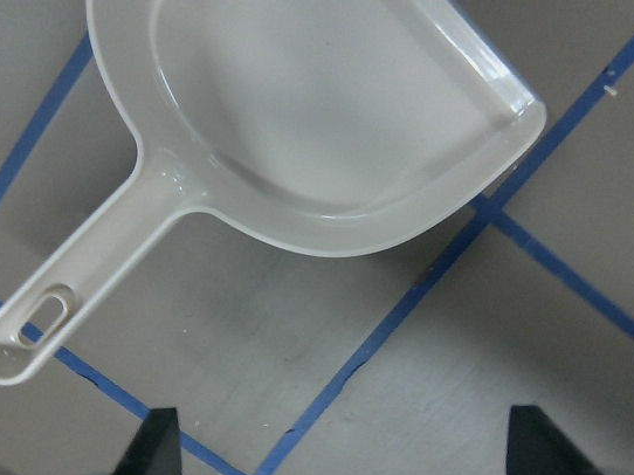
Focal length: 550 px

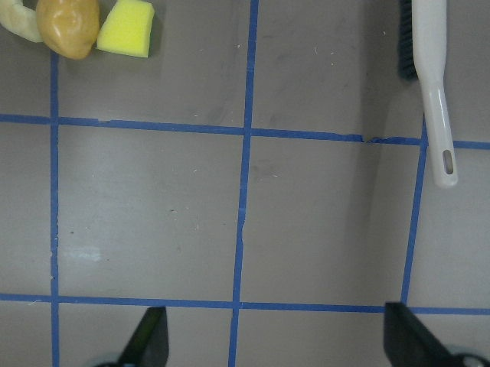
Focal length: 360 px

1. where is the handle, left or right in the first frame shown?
left
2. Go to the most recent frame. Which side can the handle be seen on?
right
